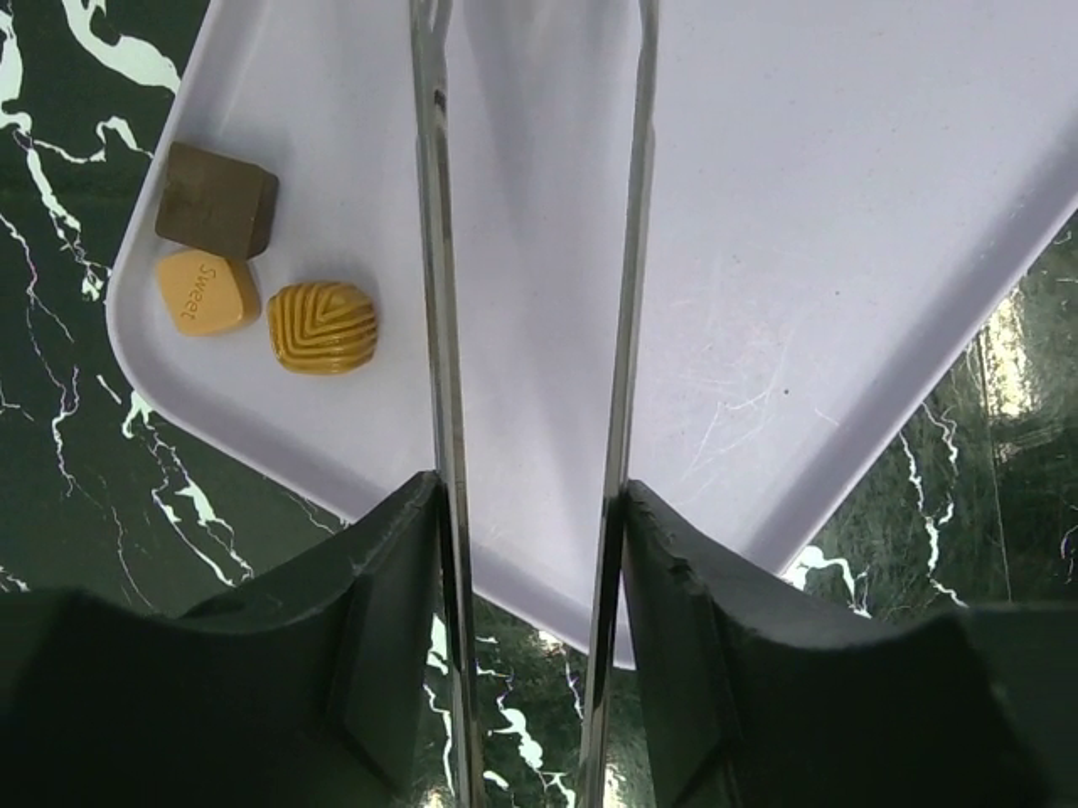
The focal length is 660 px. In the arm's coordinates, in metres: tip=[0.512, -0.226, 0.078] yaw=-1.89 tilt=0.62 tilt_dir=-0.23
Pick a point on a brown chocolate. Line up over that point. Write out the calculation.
Brown chocolate: at (219, 201)
Where the gripper would land: (546, 426)
Error right in the picture: about -0.090 m
Error up in the picture: about 0.066 m
Picture right, in the arm's axes = (cos(yaw), sin(yaw)) = (cos(-1.89), sin(-1.89)) = (-0.314, -0.949)
Picture up, in the arm's axes = (-sin(yaw), cos(yaw)) = (0.949, -0.314)
Move = error right * picture right + error up * picture up = -0.090 * (-0.314, -0.949) + 0.066 * (0.949, -0.314) = (0.091, 0.065) m
New position = tip + move = (0.512, -0.226) + (0.091, 0.065) = (0.603, -0.161) m
Distance to move = sqrt(0.091^2 + 0.065^2) = 0.112 m
Lined up before moving (within 0.02 m)? 0.112 >= 0.02, so no
